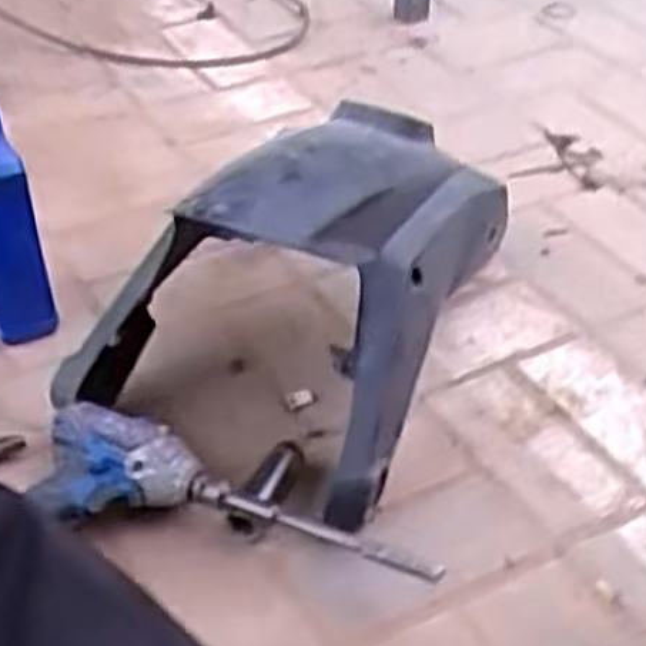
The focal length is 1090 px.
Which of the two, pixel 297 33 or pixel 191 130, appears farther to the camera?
pixel 297 33

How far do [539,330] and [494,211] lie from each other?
11.8 cm

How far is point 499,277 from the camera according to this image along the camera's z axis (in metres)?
1.053

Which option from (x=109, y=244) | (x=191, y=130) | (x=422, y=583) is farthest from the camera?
(x=191, y=130)

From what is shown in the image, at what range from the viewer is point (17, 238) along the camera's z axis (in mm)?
912

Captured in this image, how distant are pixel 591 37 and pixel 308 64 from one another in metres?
0.413

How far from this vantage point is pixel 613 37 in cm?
147.1

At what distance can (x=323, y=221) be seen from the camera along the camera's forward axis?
808mm

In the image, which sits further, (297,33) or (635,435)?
(297,33)

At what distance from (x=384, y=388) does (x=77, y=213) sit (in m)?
0.403

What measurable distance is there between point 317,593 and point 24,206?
0.398 meters

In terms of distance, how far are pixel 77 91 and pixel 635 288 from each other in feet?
1.955

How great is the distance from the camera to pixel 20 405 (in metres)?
0.930

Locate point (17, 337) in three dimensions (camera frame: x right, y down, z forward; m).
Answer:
(-0.264, 0.013, 0.941)

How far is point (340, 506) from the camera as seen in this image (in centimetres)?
80.3

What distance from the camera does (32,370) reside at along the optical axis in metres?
0.945

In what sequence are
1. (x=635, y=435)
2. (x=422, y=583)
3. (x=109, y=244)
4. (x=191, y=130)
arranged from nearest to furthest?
(x=422, y=583) → (x=635, y=435) → (x=109, y=244) → (x=191, y=130)

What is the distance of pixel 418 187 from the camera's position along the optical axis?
893 millimetres

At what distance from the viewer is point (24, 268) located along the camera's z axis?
3.027 ft

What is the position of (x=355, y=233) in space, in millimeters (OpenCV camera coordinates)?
(24, -66, 828)

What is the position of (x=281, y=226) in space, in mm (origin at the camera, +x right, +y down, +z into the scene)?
(-29, -66, 771)

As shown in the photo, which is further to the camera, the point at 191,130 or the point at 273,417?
the point at 191,130

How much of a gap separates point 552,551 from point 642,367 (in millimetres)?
240
